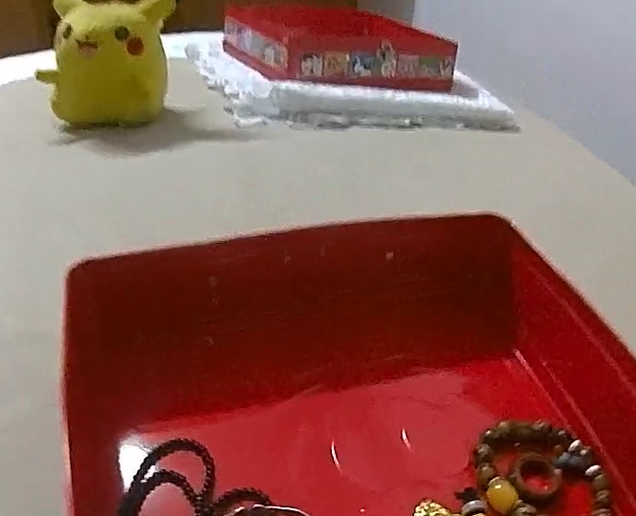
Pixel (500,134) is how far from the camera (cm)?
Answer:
68.5
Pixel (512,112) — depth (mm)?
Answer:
710
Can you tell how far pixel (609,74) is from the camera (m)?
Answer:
1.262
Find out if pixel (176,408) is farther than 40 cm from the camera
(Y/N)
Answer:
N
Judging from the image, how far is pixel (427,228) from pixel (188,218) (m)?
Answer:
0.194
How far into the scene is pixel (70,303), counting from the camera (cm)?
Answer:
25.0
